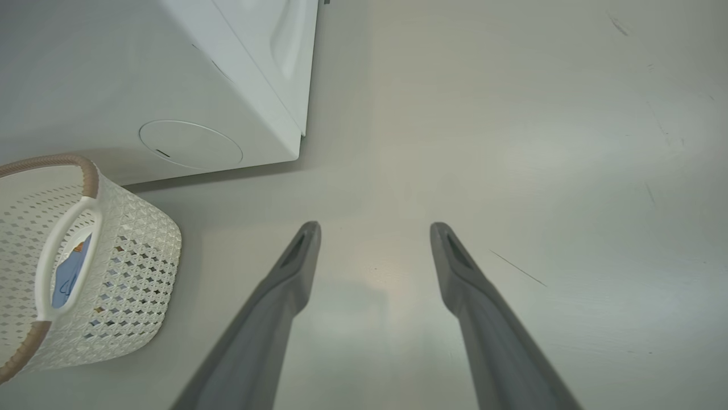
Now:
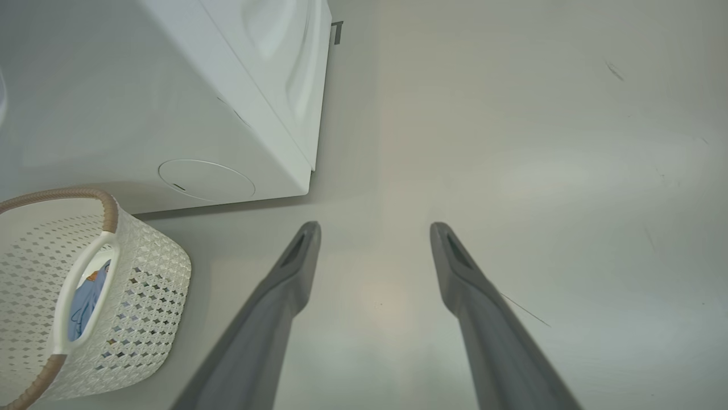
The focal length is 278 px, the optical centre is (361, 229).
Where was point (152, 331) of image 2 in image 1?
[143, 300]
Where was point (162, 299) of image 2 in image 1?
[152, 268]
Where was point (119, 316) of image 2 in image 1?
[106, 284]
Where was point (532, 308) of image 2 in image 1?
[529, 270]
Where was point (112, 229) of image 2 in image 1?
[93, 194]
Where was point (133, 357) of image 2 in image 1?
[123, 326]
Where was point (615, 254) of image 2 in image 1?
[615, 214]
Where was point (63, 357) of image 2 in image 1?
[48, 324]
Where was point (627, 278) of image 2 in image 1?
[626, 238]
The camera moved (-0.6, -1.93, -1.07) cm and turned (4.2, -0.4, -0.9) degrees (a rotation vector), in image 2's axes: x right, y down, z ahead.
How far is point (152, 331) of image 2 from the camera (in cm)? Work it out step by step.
Same point in image 1: (143, 300)
Lens distortion: small
Corrected for the turn = (143, 300) rotated by (-4.2, 0.4, 0.9) degrees = (140, 318)
Parallax in y = 318 − 331 = -13 px
Pixels from centre = 318 − 229 = 89 px
Depth = (focal length × move down − pixels from centre × move ahead) / parallax = (278 × (-1.93) − 89 × (-1.07)) / (-13) = (-536.54 − (-95.23)) / (-13) = -441.31 / (-13) = 33.9 cm
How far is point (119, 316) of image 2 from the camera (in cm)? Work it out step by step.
Same point in image 1: (106, 284)
Lens distortion: small
Corrected for the turn = (106, 284) rotated by (-4.2, 0.4, 0.9) degrees = (104, 301)
Parallax in x = 104 − 119 = -15 px
Pixels from centre = 104 − 361 = -257 px
Depth = (focal length × move right − pixels from centre × move ahead) / parallax = (278 × (-0.6) − (-257) × (-1.07)) / (-15) = (-166.8 − 274.99) / (-15) = -441.79 / (-15) = 29.5 cm
